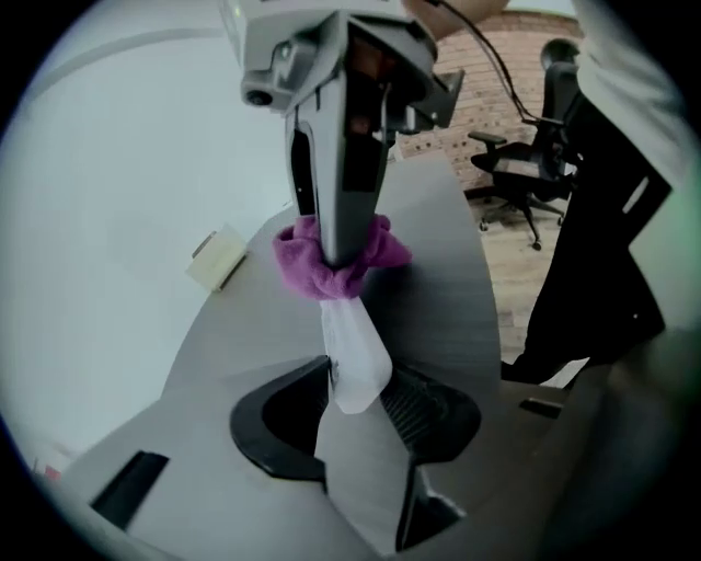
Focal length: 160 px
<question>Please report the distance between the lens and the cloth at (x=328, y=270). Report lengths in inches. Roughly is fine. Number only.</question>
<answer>4</answer>
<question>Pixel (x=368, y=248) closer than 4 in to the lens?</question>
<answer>No.</answer>
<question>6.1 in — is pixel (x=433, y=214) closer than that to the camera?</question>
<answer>No.</answer>
